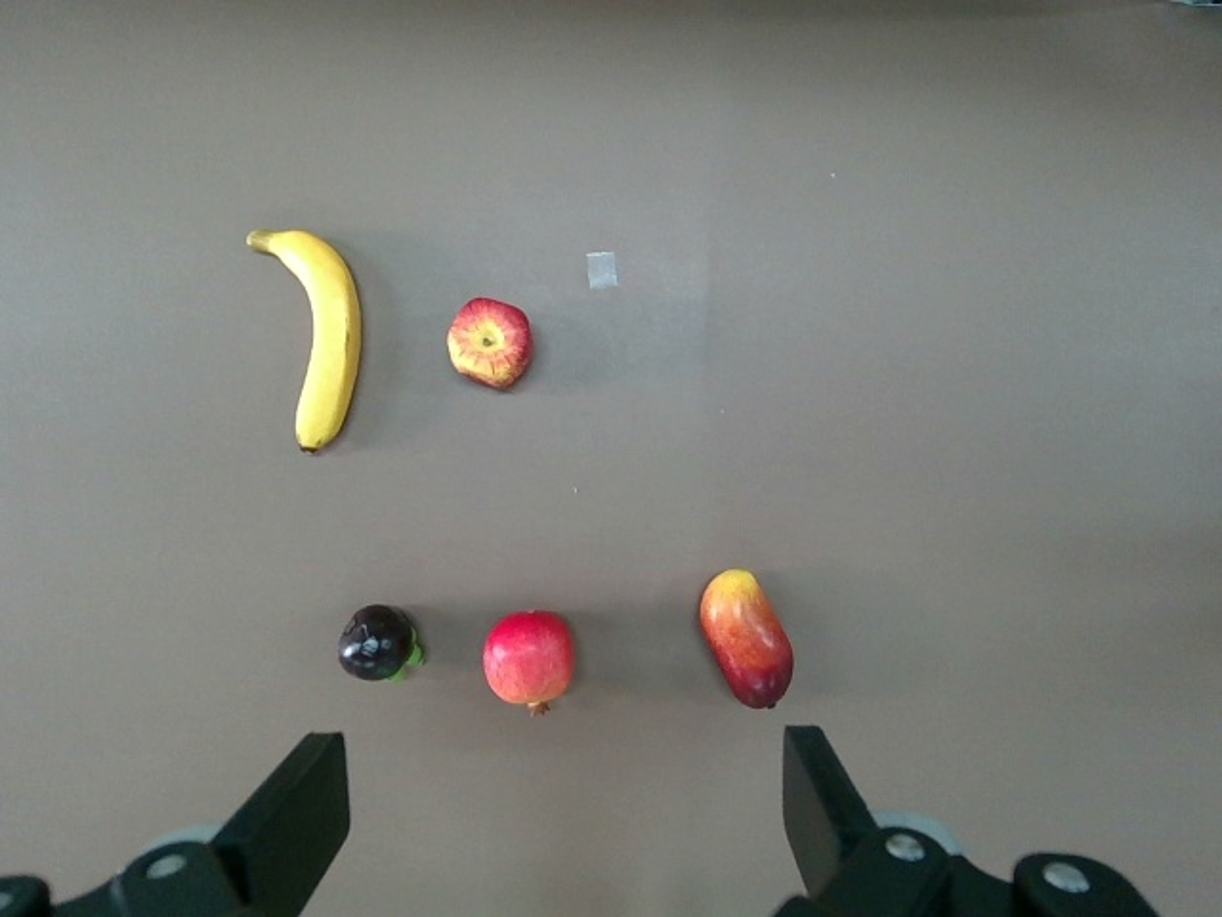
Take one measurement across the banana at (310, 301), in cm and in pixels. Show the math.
True size ≈ 16.7 cm
Edges: (292, 230), (342, 425)
Apparent size = √((342 − 292)² + (425 − 230)²) = 201 px
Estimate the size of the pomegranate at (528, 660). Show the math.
True size ≈ 7.7 cm
Edges: (528, 612), (528, 707)
Apparent size = 707 − 612 = 95 px
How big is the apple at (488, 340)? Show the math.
True size ≈ 6.6 cm
Edges: (453, 325), (530, 358)
Apparent size = √((530 − 453)² + (358 − 325)²) = 84 px
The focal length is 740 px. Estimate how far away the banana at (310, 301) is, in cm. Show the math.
Distance from the camera = focal length × true size / apparent size = 740 × 16.7 / 201 = 61.5 cm
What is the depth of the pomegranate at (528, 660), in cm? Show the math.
Distance from the camera = focal length × true size / apparent size = 740 × 7.7 / 95 = 60.0 cm
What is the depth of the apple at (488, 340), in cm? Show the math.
Distance from the camera = focal length × true size / apparent size = 740 × 6.6 / 84 = 58.1 cm
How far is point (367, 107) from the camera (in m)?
0.626
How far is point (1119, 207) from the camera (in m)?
0.641
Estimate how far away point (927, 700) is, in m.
0.673
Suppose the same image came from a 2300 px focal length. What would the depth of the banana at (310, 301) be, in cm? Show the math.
Distance from the camera = focal length × true size / apparent size = 2300 × 16.7 / 201 = 191.1 cm
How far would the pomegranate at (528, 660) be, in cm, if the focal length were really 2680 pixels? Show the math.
Distance from the camera = focal length × true size / apparent size = 2680 × 7.7 / 95 = 217.2 cm
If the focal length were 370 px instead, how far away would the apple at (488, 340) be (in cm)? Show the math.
Distance from the camera = focal length × true size / apparent size = 370 × 6.6 / 84 = 29.1 cm
